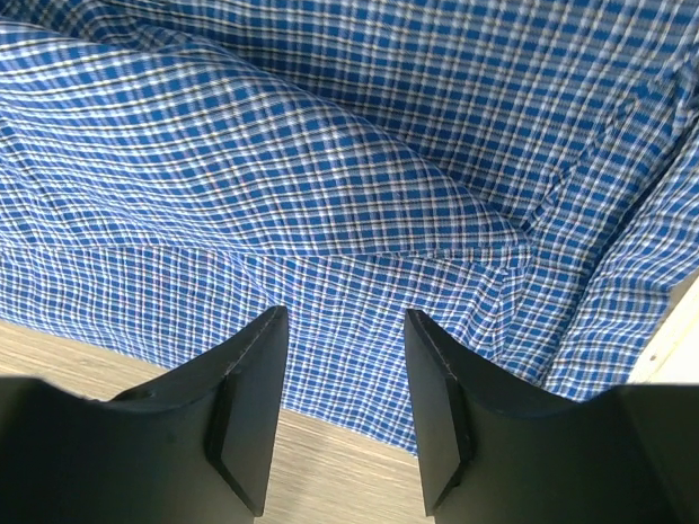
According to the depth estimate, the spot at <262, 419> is 10.9 centimetres from the camera.
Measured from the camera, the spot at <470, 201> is 16.5 centimetres away.
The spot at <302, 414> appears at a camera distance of 26.8 centimetres.
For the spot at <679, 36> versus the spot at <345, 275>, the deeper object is the spot at <345, 275>.
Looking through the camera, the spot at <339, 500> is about 29.8 centimetres away.
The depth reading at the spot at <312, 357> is 23.4 centimetres.
